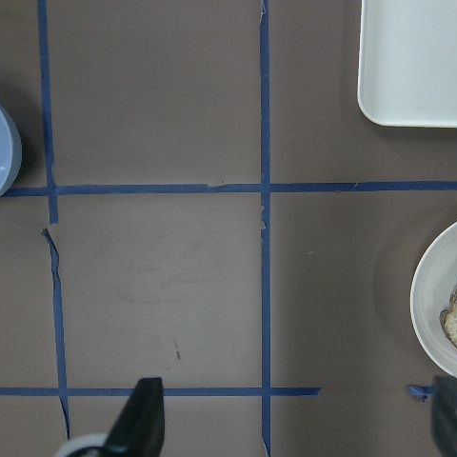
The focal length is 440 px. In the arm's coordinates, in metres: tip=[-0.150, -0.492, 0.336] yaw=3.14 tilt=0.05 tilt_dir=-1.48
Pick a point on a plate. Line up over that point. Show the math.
Plate: pixel (454, 249)
Spot straight below the gripper: (274, 262)
Offset right in the picture ≈ 0.199 m
Offset up in the picture ≈ 0.011 m
Picture right, in the arm's axes = (cos(yaw), sin(yaw)) = (cos(3.14), sin(3.14)) = (-1.000, 0.002)
Picture up, in the arm's axes = (-sin(yaw), cos(yaw)) = (-0.002, -1.000)
Move = offset right × picture right + offset up × picture up = 0.199 × (-1.000, 0.002) + 0.011 × (-0.002, -1.000) = (-0.199, -0.011) m
Target = tip + move = (-0.150, -0.492) + (-0.199, -0.011) = (-0.349, -0.503) m
Distance to move = √((-0.199)² + (-0.011)²) = 0.199 m
Lined up before moving (within 0.02 m)? 0.199 ≥ 0.02, so no
